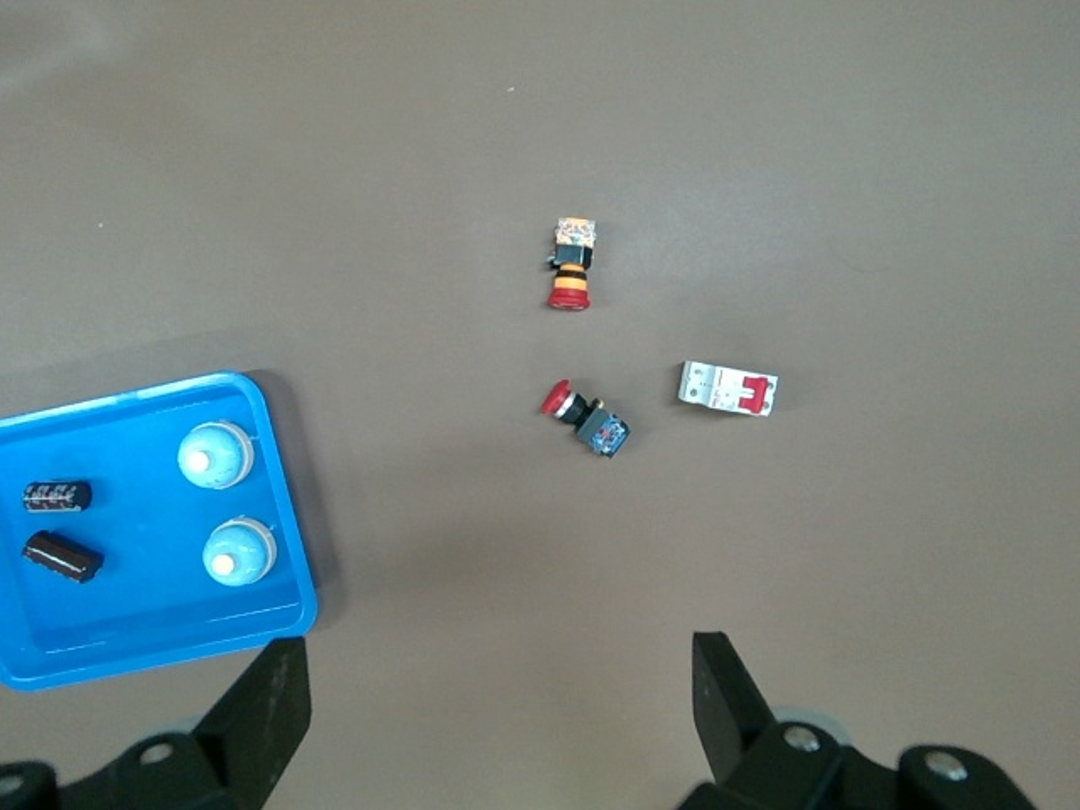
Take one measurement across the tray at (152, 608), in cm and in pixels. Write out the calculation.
Physical size ≈ 26.4 cm
Edges: (110, 398), (163, 664)
Size in pixels = sqrt((163 - 110)^2 + (664 - 398)^2) = 271 px
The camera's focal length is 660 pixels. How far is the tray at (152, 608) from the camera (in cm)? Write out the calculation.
Depth = focal length * physical size / size in pixels = 660 * 26.4 / 271 = 64.3 cm
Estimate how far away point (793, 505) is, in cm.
62.4
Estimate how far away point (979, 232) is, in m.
0.589
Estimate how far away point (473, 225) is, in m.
0.603
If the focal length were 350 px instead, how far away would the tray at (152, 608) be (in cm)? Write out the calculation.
Depth = focal length * physical size / size in pixels = 350 * 26.4 / 271 = 34.1 cm
